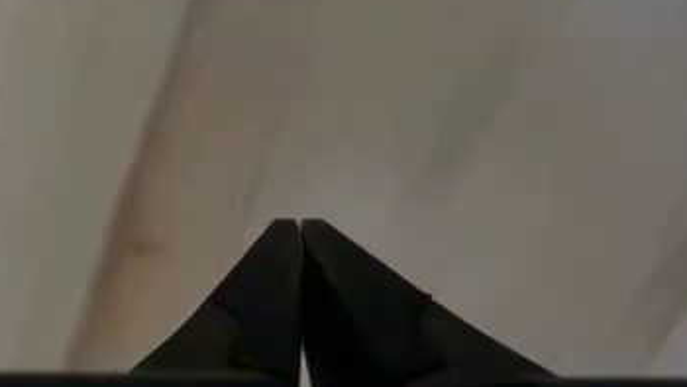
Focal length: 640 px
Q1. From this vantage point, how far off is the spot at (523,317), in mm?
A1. 166 mm

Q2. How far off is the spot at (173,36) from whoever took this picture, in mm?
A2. 149 mm

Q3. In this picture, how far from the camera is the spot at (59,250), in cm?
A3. 16.8 cm

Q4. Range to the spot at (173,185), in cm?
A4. 16.1 cm

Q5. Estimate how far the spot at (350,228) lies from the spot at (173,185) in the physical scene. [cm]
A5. 4.6 cm

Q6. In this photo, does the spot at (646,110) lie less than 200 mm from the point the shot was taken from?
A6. yes

